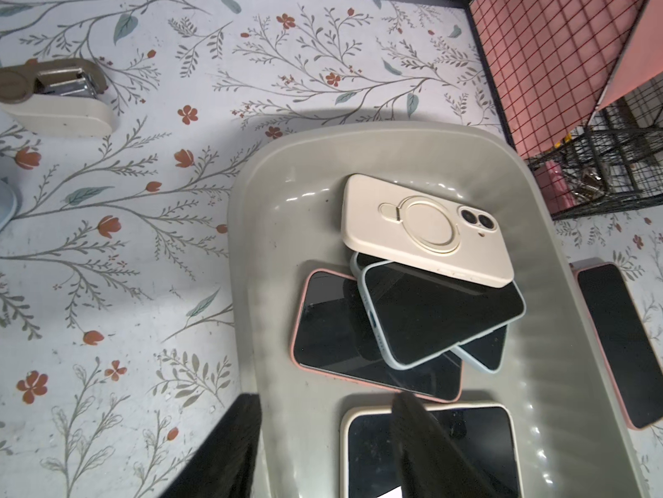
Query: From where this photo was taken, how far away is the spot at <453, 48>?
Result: 351mm.
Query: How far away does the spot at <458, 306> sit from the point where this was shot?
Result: 231mm.
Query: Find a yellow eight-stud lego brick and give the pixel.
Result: Yellow eight-stud lego brick not found.
